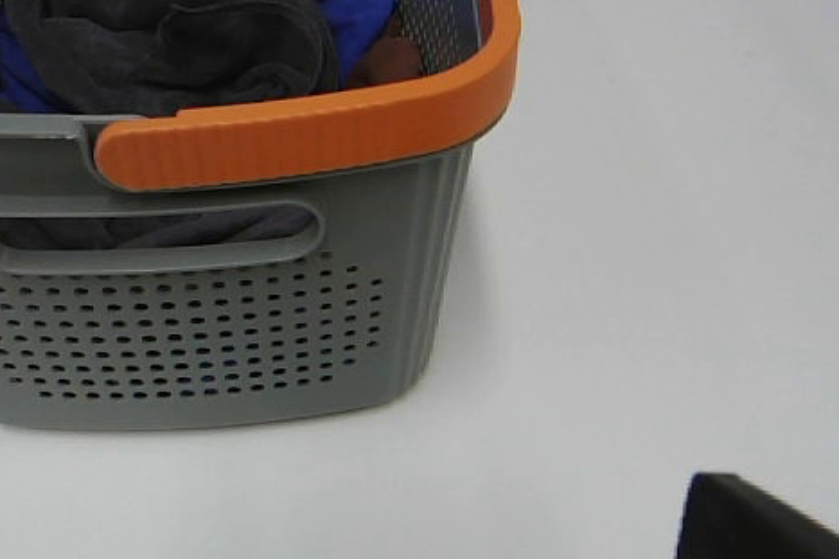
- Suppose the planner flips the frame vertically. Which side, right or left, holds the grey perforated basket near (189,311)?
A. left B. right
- A
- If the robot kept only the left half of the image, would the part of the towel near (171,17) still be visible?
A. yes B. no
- A
